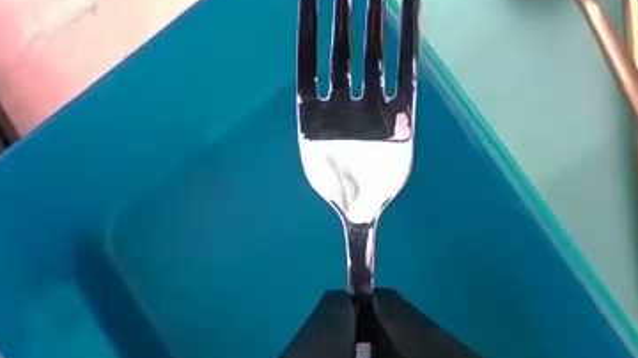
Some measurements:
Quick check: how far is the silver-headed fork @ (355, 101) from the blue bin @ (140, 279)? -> Around 13.4 cm.
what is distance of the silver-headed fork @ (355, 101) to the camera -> Around 10.3 cm.
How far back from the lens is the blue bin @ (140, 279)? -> Around 20.5 cm.
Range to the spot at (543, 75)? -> Around 19.0 cm.
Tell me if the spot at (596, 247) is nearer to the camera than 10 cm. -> No.
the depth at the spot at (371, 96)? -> Around 10.3 cm.
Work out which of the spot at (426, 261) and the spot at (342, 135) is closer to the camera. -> The spot at (342, 135).
